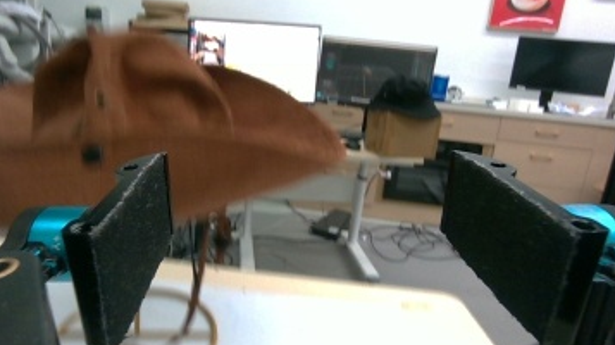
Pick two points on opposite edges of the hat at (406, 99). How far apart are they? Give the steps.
Physical size ~ 14.8 cm
Endpoints: (403, 115), (411, 80)
Apparent size = sqrt((411 - 403)**2 + (115 - 80)**2) = 36 px
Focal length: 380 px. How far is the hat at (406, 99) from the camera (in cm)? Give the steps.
Depth = focal length * physical size / apparent size = 380 * 14.8 / 36 = 156.2 cm
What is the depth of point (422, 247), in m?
2.300
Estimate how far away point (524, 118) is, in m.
2.409
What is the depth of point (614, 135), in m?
2.335
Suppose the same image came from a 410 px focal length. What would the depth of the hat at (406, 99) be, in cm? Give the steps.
Depth = focal length * physical size / apparent size = 410 * 14.8 / 36 = 168.6 cm
